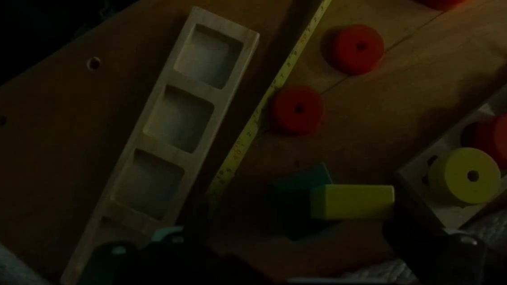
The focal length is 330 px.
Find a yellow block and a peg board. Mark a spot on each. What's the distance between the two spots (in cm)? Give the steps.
Yellow block: at (341, 202), depth ≈ 15.4 cm
Peg board: at (453, 216), depth ≈ 22.5 cm
Gap across the image ≈ 10.0 cm
Depth gap = 22.5 - 15.4 = 7.1 cm
Distance = √(gap across the image² + depth gap²) = √(10.0² + 7.1²) = 12.3 cm
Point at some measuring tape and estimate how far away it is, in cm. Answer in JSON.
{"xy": [226, 173], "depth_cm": 23.6}
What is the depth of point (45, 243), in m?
0.23
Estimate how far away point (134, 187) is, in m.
0.23
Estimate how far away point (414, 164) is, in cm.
23.1
